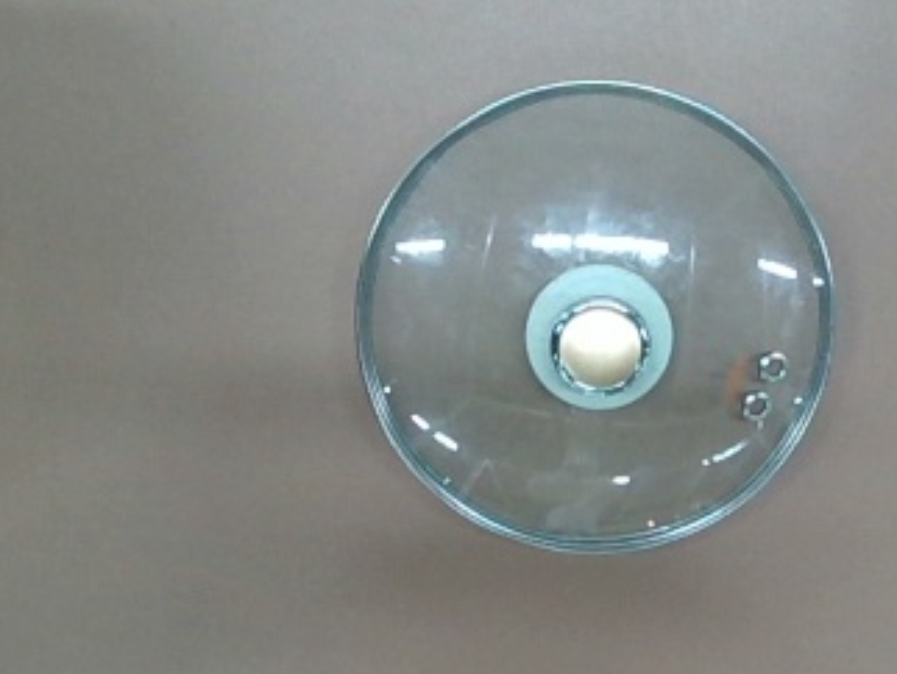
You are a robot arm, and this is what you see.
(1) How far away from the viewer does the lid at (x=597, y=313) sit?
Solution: 48.6 cm
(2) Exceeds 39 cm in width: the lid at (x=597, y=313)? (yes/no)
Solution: no
